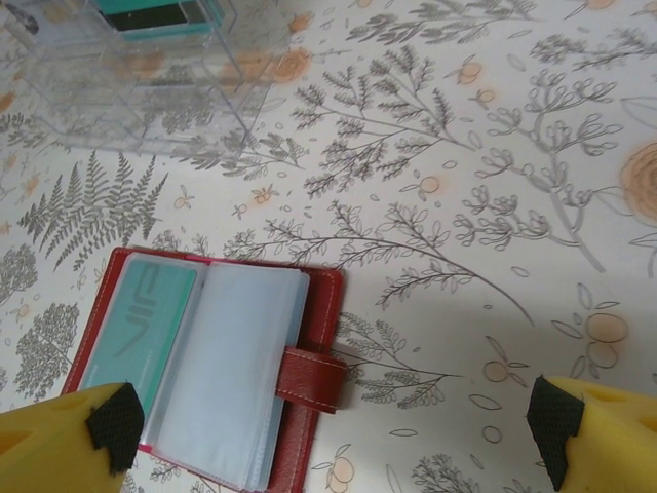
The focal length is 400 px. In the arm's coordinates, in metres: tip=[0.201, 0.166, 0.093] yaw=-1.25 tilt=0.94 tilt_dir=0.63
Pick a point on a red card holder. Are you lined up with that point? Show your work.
Red card holder: pixel (269, 411)
Spot straight below the gripper: (413, 412)
Gap right in the image ≈ -0.059 m
Gap up in the image ≈ 0.002 m
Image right, in the arm's axes = (cos(yaw), sin(yaw)) = (cos(-1.25), sin(-1.25)) = (0.315, -0.949)
Image up, in the arm's axes = (-sin(yaw), cos(yaw)) = (0.949, 0.315)
Move = gap right * image right + gap up * image up = -0.059 * (0.315, -0.949) + 0.002 * (0.949, 0.315) = (-0.017, 0.057) m
New position = tip + move = (0.201, 0.166) + (-0.017, 0.057) = (0.184, 0.223) m
Length of the move = sqrt((-0.017)^2 + 0.057^2) = 0.059 m
Lined up (within 0.02 m)? 0.059 >= 0.02, so no
